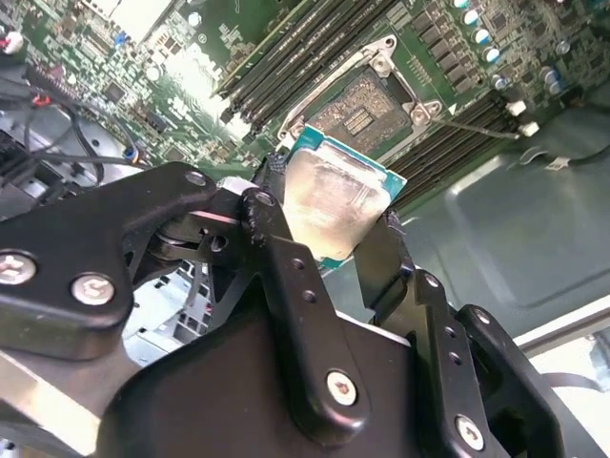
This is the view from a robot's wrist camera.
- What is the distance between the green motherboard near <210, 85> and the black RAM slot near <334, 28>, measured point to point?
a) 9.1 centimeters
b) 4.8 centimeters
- a
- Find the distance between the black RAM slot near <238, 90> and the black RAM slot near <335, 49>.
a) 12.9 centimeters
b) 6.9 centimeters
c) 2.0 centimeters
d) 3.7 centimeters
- b
